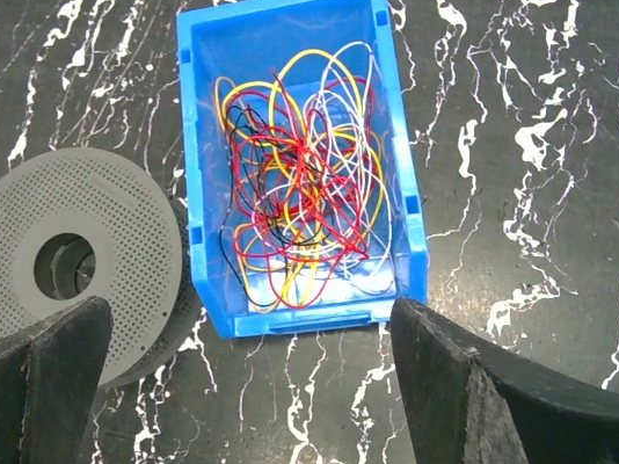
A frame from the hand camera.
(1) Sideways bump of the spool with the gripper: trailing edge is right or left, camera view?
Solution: Right
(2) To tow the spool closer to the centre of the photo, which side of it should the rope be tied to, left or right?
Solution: Right
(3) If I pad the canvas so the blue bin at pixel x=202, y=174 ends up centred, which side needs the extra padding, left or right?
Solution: Left
